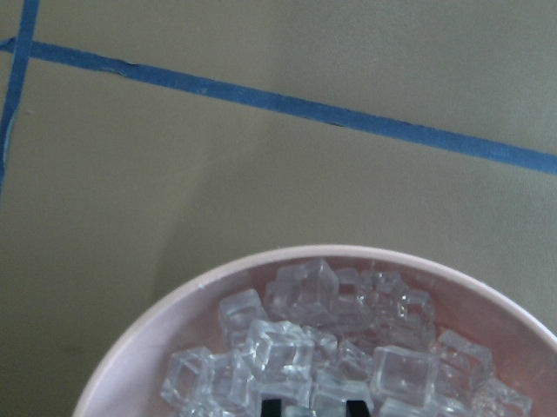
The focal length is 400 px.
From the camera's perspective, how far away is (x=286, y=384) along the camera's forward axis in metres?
0.18

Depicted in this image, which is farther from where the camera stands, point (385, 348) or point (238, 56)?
point (238, 56)

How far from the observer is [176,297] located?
0.14 metres

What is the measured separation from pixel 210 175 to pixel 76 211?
0.281 feet

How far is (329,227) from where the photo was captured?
231 mm

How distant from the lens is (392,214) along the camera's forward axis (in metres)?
0.23

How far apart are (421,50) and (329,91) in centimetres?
5.5

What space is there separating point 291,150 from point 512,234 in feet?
0.43

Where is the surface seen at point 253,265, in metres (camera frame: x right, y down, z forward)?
(-0.009, 0.020, 0.135)

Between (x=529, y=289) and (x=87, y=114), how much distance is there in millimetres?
273

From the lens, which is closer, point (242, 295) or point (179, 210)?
point (242, 295)

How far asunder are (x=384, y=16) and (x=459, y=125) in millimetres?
73

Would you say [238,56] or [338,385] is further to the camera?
[238,56]

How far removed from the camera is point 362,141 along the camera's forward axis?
0.23 meters

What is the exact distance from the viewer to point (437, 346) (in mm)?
184

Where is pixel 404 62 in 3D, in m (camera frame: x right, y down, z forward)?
(0.069, -0.081, 0.223)

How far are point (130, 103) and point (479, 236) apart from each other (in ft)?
0.70

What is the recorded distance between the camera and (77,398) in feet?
0.81

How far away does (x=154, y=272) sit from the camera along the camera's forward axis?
0.24 meters

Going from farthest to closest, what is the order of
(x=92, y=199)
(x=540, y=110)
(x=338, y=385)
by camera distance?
(x=92, y=199), (x=540, y=110), (x=338, y=385)

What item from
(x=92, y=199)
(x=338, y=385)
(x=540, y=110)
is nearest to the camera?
(x=338, y=385)

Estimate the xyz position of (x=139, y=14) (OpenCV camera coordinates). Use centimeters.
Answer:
(-8.2, -11.3, 23.4)

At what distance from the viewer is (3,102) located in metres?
0.24
